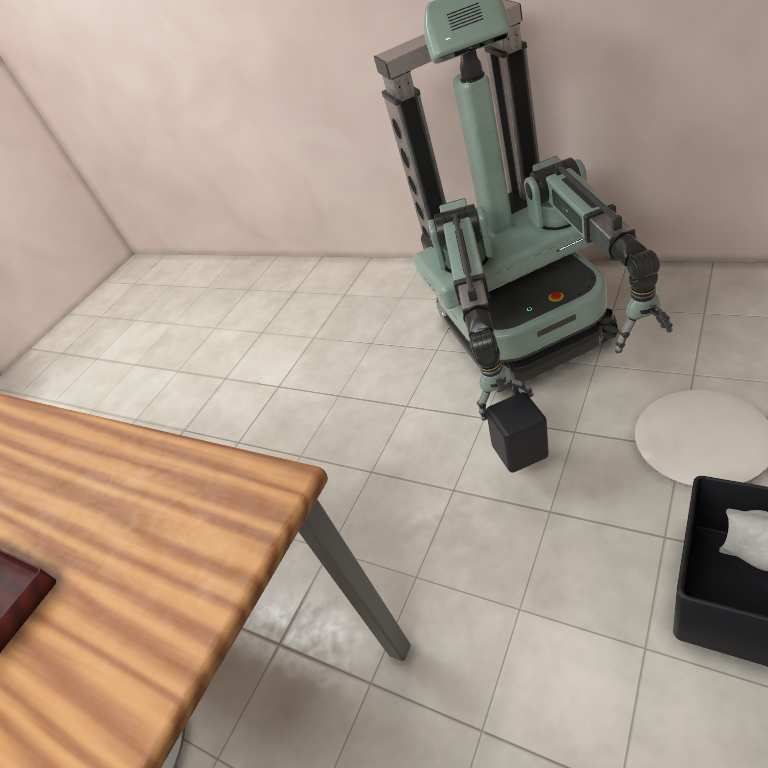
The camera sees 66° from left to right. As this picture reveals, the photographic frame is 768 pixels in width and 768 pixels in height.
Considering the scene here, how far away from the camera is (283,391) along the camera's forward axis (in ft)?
7.968

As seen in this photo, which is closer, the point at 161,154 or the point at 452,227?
the point at 452,227

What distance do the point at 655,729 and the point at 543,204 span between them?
1.450 meters

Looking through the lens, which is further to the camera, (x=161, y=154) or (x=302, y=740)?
(x=161, y=154)

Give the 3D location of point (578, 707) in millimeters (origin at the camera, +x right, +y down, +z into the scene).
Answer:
(439, 730, 1341)

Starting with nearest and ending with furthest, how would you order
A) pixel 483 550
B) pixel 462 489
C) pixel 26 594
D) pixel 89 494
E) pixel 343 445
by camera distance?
pixel 26 594 < pixel 89 494 < pixel 483 550 < pixel 462 489 < pixel 343 445

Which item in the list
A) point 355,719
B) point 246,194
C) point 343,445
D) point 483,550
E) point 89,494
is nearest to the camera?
point 89,494

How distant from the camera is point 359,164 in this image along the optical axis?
2586mm

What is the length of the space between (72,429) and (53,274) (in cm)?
249.8

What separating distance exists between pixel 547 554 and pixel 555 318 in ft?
2.415

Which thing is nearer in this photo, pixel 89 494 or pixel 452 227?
pixel 89 494

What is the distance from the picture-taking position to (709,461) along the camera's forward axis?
1.639 m

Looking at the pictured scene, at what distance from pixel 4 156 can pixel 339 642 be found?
3.051 m

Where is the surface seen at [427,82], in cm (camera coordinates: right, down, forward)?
(16.0, -111.0, 219.0)

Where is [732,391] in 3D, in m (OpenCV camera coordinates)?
(1.058, 0.023, 1.805)

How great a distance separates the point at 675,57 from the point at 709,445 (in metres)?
1.172

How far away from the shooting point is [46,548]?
1.097 meters

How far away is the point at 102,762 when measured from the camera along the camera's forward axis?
2.577ft

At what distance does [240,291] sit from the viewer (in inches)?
122.28

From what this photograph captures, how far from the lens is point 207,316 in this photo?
9.925 ft

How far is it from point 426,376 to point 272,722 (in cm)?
123.4

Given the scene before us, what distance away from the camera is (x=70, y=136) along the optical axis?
3.269 meters

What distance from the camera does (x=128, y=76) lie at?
2778 millimetres
